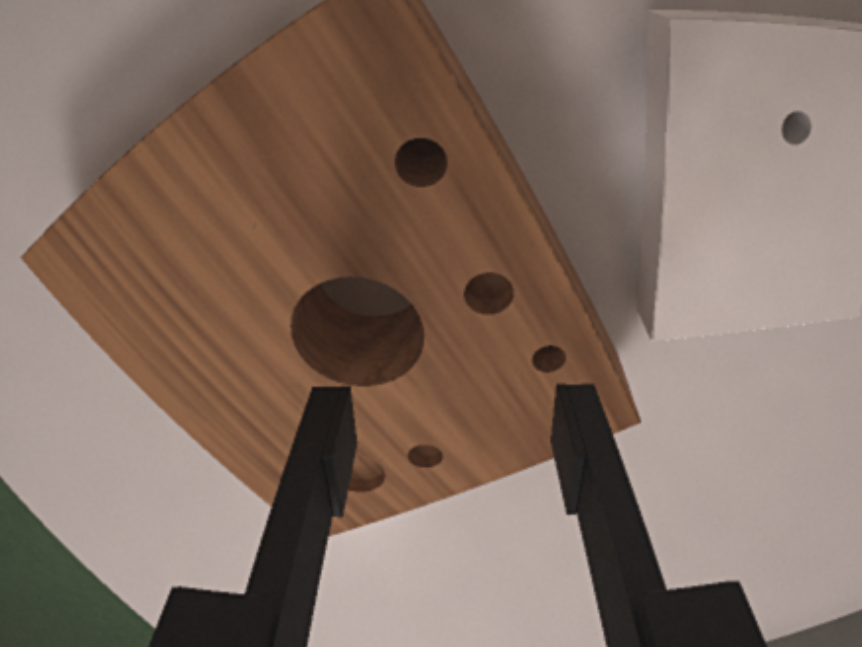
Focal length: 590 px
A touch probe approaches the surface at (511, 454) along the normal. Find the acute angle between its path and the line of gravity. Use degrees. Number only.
0

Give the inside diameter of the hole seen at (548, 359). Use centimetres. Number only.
1.0

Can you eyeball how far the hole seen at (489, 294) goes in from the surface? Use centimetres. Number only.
0.8

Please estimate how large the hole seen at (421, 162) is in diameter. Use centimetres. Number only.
1.2

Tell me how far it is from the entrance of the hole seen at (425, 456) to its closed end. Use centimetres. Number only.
0.5

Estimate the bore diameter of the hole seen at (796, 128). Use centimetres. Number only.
1.0

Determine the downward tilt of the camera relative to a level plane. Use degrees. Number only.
55

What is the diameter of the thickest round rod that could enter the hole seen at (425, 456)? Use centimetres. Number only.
1.1

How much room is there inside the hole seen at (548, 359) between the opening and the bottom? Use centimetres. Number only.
1.1

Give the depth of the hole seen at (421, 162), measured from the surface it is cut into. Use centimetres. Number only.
2.2

